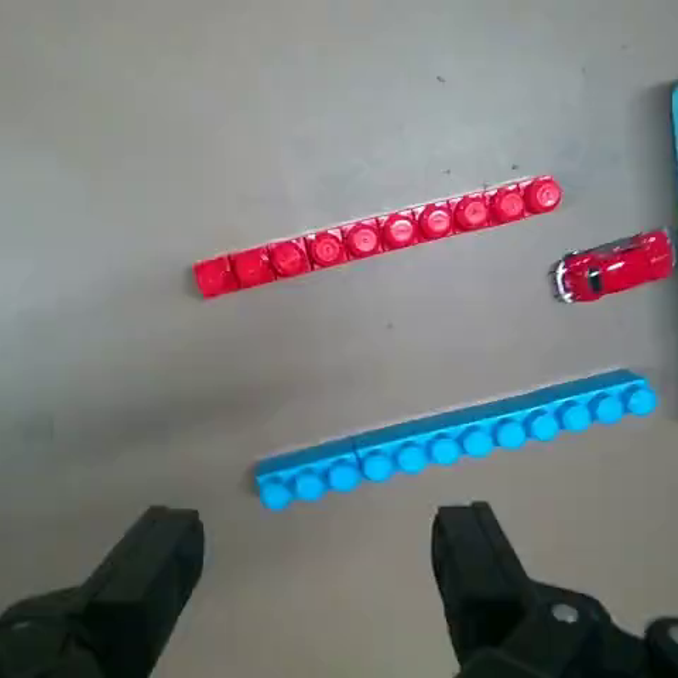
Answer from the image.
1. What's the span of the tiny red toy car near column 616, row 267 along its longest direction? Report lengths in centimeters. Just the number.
10.7
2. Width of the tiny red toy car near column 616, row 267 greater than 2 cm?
Yes
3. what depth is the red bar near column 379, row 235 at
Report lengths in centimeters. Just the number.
45.4
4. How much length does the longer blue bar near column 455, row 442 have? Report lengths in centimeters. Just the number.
38.3
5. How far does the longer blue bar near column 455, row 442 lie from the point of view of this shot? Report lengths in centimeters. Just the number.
50.1
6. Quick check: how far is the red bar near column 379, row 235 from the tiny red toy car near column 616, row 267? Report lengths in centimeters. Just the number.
22.1
